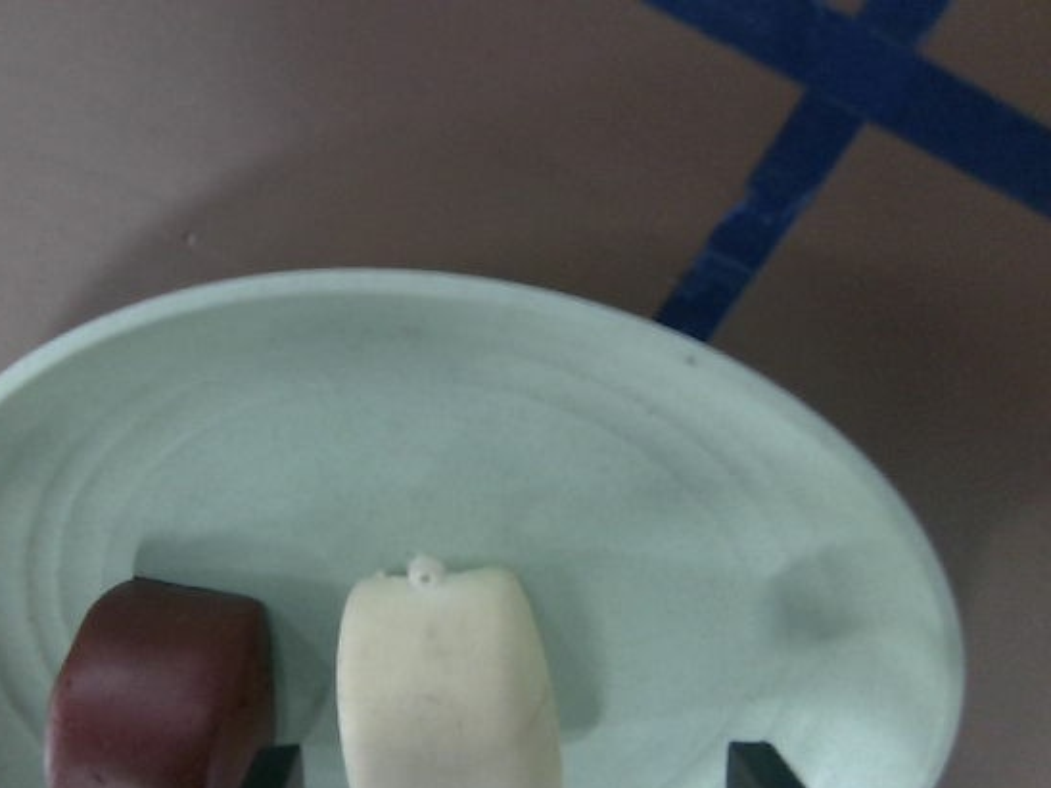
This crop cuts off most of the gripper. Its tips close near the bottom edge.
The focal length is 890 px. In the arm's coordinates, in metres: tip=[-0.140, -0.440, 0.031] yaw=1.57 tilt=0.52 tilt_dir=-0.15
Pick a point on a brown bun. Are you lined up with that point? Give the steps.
Brown bun: pixel (152, 708)
Going straight down, the gripper lands at: (511, 781)
Offset right in the picture ≈ -0.066 m
Offset up in the picture ≈ 0.011 m
Picture right, in the arm's axes = (cos(yaw), sin(yaw)) = (cos(1.57), sin(1.57)) = (0.001, 1.000)
Picture up, in the arm's axes = (-sin(yaw), cos(yaw)) = (-1.000, 0.001)
Move = offset right × picture right + offset up × picture up = -0.066 × (0.001, 1.000) + 0.011 × (-1.000, 0.001) = (-0.011, -0.066) m
Target = tip + move = (-0.140, -0.440) + (-0.011, -0.066) = (-0.151, -0.506) m
Distance to move = √((-0.011)² + (-0.066)²) = 0.067 m
Lined up (within 0.02 m)? 0.067 ≥ 0.02, so no
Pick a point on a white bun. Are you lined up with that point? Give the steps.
White bun: pixel (449, 712)
Going straight down, the gripper lands at: (511, 781)
Offset right in the picture ≈ -0.012 m
Offset up in the picture ≈ 0.018 m
Picture right, in the arm's axes = (cos(yaw), sin(yaw)) = (cos(1.57), sin(1.57)) = (0.001, 1.000)
Picture up, in the arm's axes = (-sin(yaw), cos(yaw)) = (-1.000, 0.001)
Move = offset right × picture right + offset up × picture up = -0.012 × (0.001, 1.000) + 0.018 × (-1.000, 0.001) = (-0.018, -0.012) m
Target = tip + move = (-0.140, -0.440) + (-0.018, -0.012) = (-0.158, -0.452) m
Distance to move = √((-0.018)² + (-0.012)²) = 0.022 m
Lined up (within 0.02 m)? 0.022 ≥ 0.02, so no
